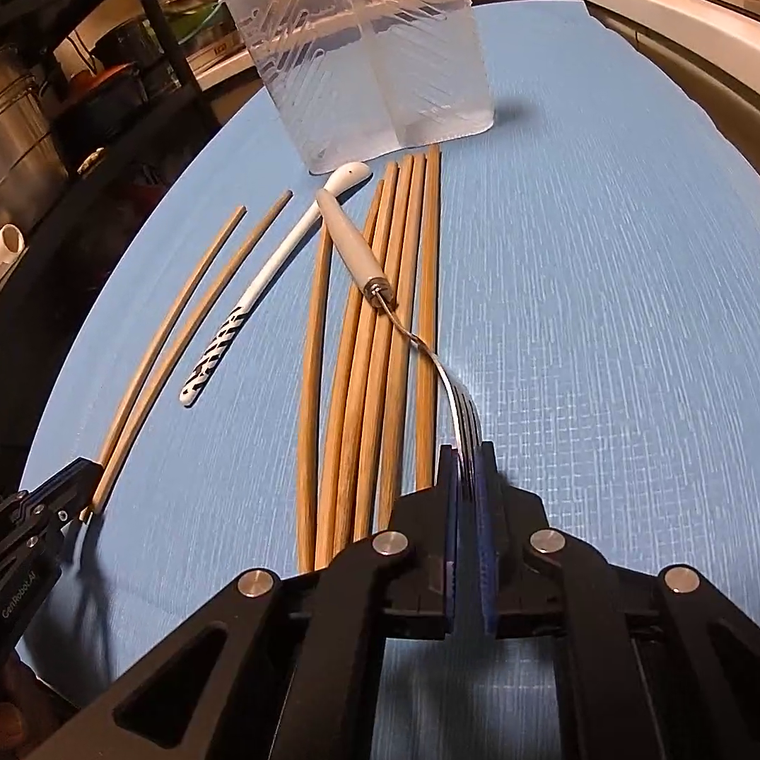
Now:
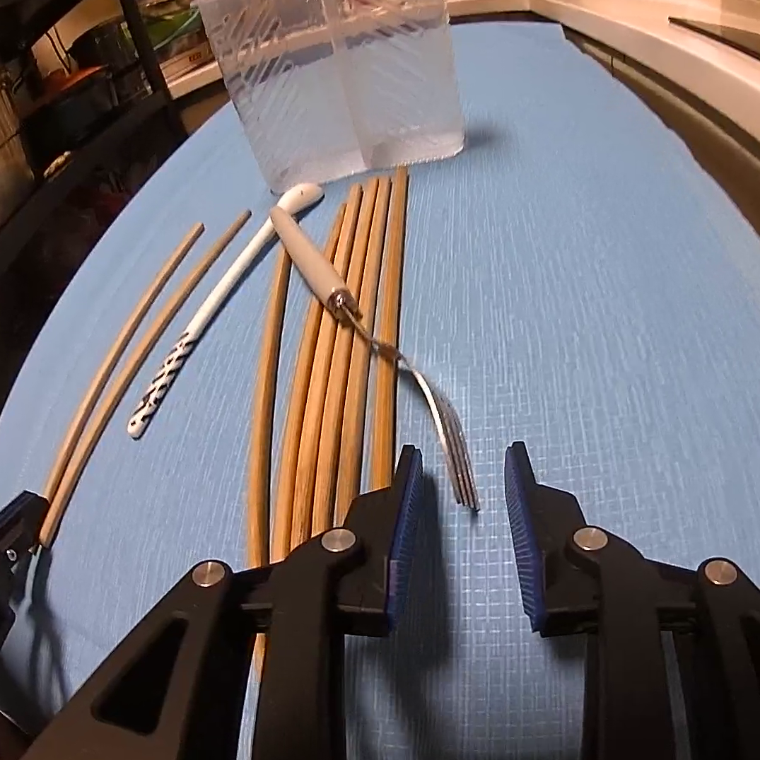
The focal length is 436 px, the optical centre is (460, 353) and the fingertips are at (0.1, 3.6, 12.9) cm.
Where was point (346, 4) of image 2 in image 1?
out of view
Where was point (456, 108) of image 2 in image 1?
[484, 86]
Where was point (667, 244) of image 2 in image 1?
[689, 207]
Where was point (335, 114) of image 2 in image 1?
[367, 96]
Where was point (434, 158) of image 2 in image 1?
[465, 134]
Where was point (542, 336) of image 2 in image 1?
[571, 295]
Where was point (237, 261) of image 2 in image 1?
[287, 238]
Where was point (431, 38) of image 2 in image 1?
[455, 20]
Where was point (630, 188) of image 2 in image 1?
[654, 156]
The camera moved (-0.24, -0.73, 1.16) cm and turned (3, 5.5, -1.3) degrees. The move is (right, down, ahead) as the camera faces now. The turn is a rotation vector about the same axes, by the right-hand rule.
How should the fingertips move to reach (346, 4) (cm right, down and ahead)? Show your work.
Same point in image 1: out of view, so can't triangulate
Estimated depth: about 18.1 cm
Right of the camera: about -6.5 cm
Down from the camera: about -19.8 cm
Offset = (right, down, depth) - fingertips = (-6.5, -19.8, 18.1) - (0.1, 3.6, 12.9) = (-6.6, -23.4, 5.2) cm
If I closed now, would that point be between the fingertips? no
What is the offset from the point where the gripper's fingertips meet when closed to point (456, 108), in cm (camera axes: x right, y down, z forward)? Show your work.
Same point in image 1: (484, 86)
Lens distortion: too large to triangulate
Estimated depth: about 24.4 cm
Right of the camera: about -0.3 cm
Down from the camera: about -15.5 cm
Offset = (right, down, depth) - fingertips = (-0.3, -15.5, 24.4) - (0.1, 3.6, 12.9) = (-0.4, -19.1, 11.5) cm
If I closed now, would that point be between the fingertips? no
